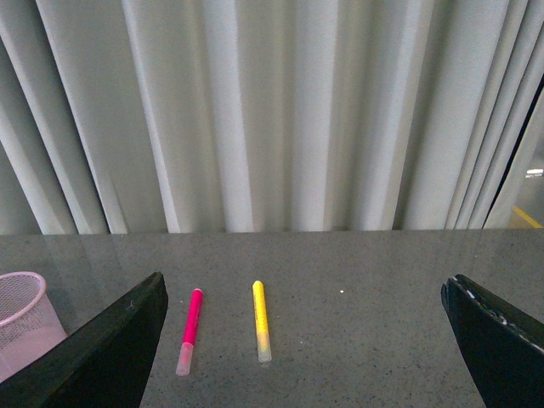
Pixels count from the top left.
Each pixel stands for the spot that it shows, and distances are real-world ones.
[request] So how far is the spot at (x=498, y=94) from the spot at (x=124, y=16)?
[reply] 23.0 in.
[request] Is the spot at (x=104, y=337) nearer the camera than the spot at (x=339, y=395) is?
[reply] Yes.
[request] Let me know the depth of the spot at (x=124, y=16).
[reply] 19.8 in.
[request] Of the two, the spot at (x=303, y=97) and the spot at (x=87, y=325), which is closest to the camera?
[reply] The spot at (x=87, y=325).
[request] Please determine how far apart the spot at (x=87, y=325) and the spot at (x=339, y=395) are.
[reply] 14.2 in.
